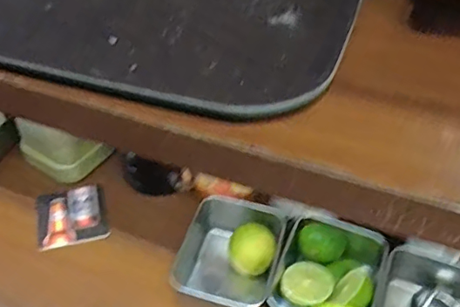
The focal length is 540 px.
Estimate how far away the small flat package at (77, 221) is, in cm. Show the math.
Edge pixels: (37, 224), (105, 210)
Actual size: about 9.1 cm
Size in the image = sqrt((105 - 37)^2 + (224 - 210)^2) = 69 px
Distance from the camera = focal length * actual size / size in the image = 540 * 9.1 / 69 = 71.2 cm
